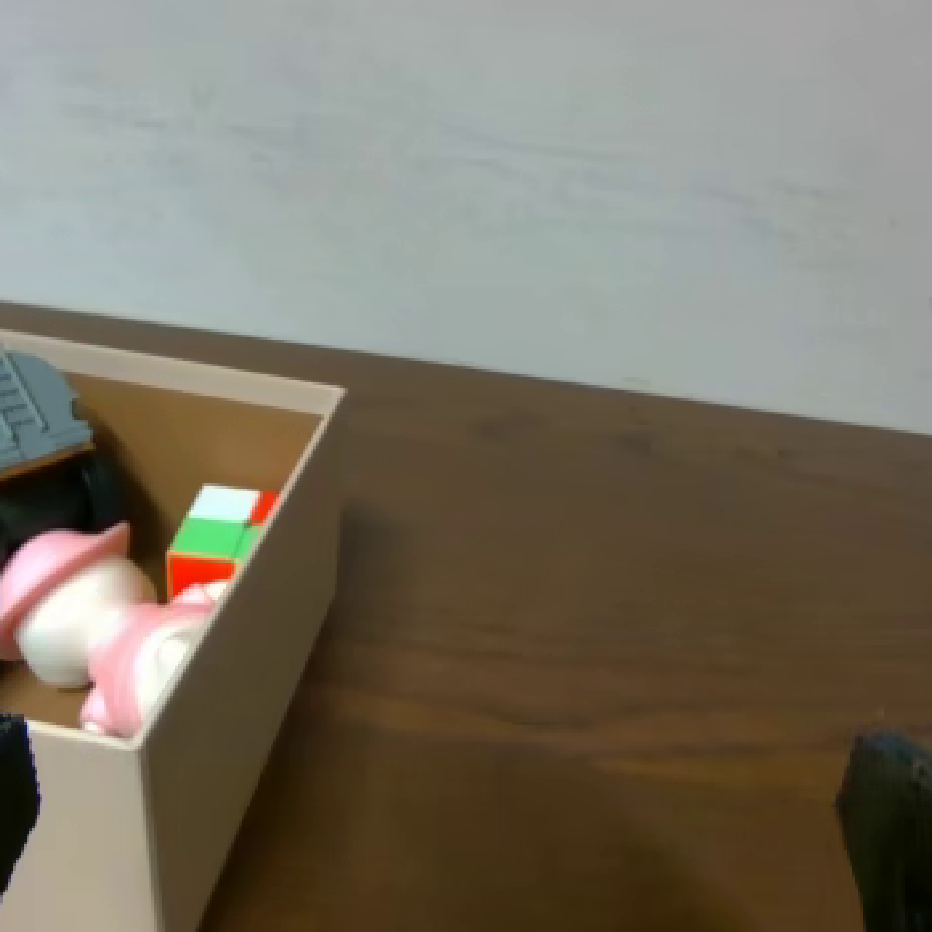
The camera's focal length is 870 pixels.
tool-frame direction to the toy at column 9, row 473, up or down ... down
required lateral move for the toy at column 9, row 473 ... left
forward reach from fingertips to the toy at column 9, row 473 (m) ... 0.189
